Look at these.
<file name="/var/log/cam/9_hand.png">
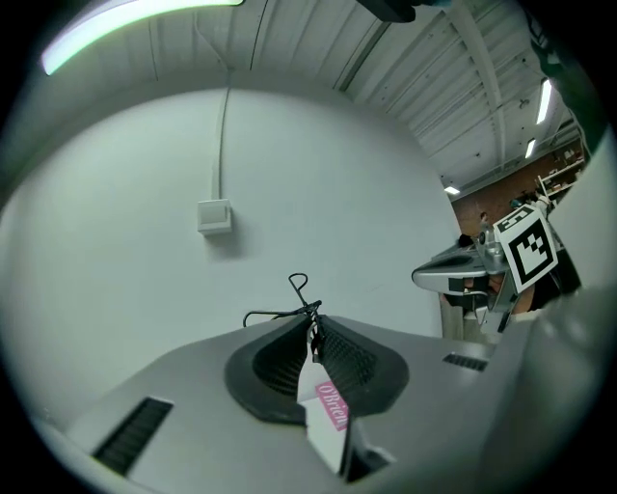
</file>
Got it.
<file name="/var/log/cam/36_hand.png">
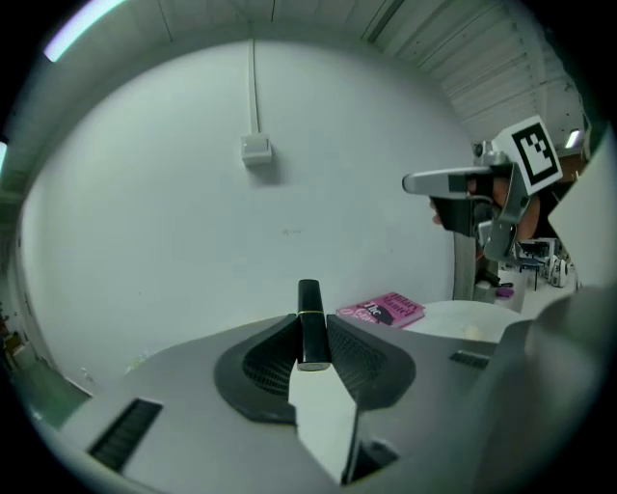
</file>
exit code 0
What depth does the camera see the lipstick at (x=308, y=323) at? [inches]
4.4 inches
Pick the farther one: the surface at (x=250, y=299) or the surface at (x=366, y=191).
the surface at (x=366, y=191)
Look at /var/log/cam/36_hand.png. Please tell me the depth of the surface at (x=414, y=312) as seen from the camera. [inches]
13.4 inches
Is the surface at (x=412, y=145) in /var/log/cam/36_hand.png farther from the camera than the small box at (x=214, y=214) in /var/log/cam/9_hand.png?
yes
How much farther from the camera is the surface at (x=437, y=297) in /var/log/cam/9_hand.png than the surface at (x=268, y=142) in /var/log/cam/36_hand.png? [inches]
11.7 inches
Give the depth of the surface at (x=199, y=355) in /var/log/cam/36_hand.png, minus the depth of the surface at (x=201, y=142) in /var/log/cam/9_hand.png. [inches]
-13.6 inches
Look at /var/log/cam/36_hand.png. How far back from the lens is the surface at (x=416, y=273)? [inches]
22.4 inches
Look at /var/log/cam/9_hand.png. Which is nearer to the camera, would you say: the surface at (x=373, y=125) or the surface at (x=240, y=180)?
the surface at (x=240, y=180)
